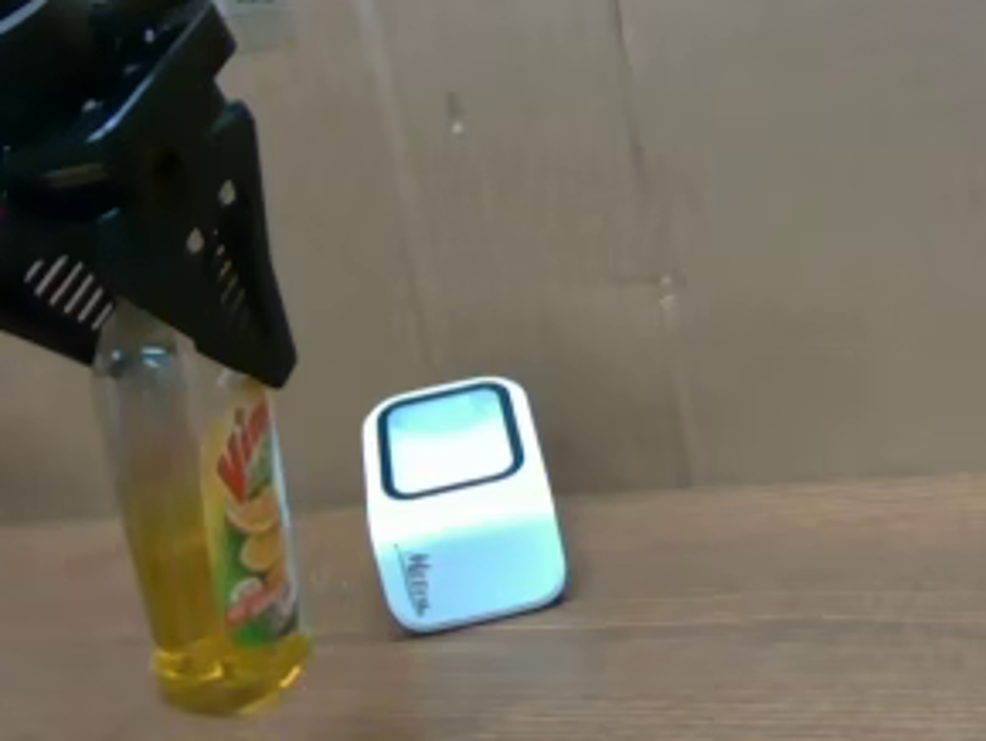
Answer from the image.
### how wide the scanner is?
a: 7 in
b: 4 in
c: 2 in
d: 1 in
b

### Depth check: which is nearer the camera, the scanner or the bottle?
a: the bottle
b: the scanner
a

